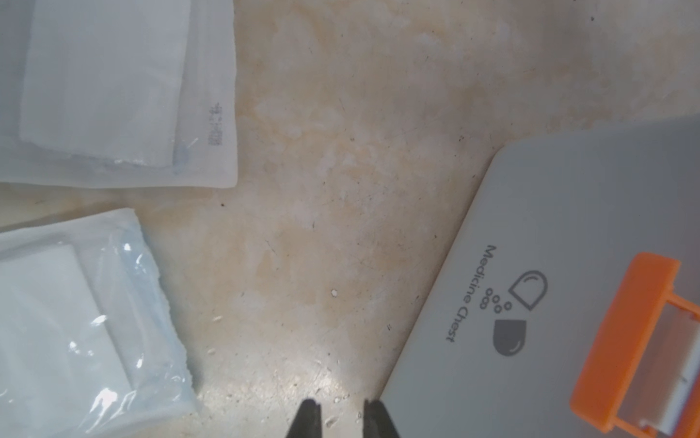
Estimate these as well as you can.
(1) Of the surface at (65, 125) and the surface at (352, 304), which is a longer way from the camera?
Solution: The surface at (352, 304) is further away.
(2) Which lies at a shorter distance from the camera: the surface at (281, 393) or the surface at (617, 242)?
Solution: The surface at (617, 242), by the look of it.
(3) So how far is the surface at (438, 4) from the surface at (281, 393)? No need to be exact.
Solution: ~23 centimeters
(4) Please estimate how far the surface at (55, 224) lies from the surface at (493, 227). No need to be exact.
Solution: ~21 centimeters
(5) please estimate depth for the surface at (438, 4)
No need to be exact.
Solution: It's 19 centimeters away.
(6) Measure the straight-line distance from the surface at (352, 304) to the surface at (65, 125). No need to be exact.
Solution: Roughly 16 centimeters.
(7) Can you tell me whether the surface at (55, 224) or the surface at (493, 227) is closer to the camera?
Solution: Closer: the surface at (55, 224)
